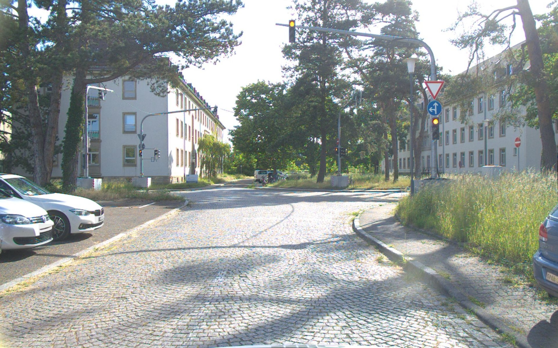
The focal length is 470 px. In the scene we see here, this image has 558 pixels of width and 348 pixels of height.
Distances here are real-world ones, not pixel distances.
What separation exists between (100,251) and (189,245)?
76.2 inches

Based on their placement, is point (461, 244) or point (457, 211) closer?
point (461, 244)

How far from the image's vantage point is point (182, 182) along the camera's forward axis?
5927 centimetres

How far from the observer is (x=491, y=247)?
807cm

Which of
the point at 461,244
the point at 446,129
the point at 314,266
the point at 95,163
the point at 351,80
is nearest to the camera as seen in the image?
the point at 314,266

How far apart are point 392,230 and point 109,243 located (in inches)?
273

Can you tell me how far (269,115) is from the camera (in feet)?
189

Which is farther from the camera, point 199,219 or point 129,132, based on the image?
point 129,132

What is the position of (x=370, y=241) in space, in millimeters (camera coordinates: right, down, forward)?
(1938, 1481, 10393)

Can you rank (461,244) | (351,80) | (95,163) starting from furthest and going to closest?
(95,163), (351,80), (461,244)

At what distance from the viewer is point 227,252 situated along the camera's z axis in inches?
356

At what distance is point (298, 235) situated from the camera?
11.6 metres

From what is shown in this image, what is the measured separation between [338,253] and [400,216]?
6.11 metres

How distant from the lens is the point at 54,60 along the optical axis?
18762 mm

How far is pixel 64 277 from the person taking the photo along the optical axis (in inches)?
292

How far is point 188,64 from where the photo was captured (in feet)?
66.8

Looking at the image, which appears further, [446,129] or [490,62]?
[446,129]

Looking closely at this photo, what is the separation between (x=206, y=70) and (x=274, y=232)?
43.1 feet

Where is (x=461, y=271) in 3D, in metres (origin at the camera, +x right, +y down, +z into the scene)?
(2.62, 1.41, 6.91)

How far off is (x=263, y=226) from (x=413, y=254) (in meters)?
5.93

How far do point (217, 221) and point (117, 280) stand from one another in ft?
26.0

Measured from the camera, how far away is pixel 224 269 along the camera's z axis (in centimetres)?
745

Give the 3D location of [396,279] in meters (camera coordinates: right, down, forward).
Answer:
(1.69, 1.55, 6.98)
